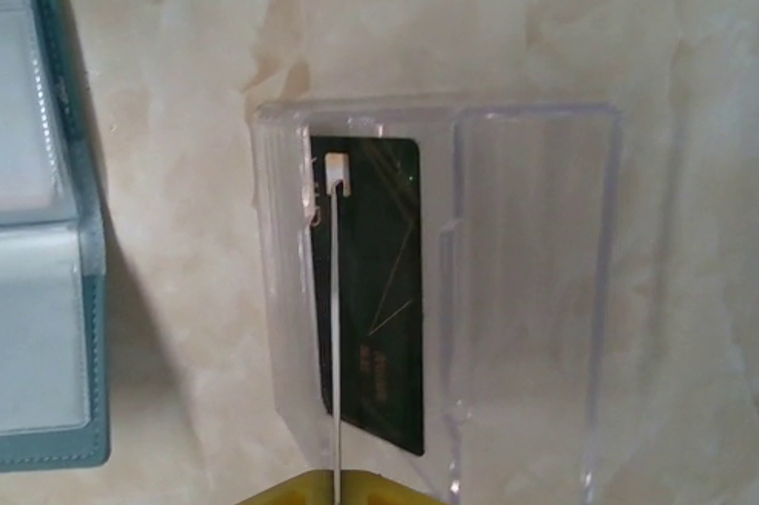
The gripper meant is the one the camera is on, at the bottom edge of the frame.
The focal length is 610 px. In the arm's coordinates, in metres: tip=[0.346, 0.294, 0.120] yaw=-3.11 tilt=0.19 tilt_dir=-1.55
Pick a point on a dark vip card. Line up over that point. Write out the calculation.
Dark vip card: pixel (382, 337)
Where the gripper would land: (336, 338)
Error right in the picture ≈ 0.012 m
Error up in the picture ≈ 0.002 m
Picture right, in the arm's axes = (cos(yaw), sin(yaw)) = (cos(-3.11), sin(-3.11)) = (-1.000, -0.032)
Picture up, in the arm's axes = (-sin(yaw), cos(yaw)) = (0.032, -1.000)
Move = error right * picture right + error up * picture up = 0.012 * (-1.000, -0.032) + 0.002 * (0.032, -1.000) = (-0.012, -0.002) m
Target = tip + move = (0.346, 0.294) + (-0.012, -0.002) = (0.334, 0.292) m
Distance to move = sqrt((-0.012)^2 + (-0.002)^2) = 0.012 m
Lined up to begin with (within 0.02 m)? 0.012 < 0.02, so yes
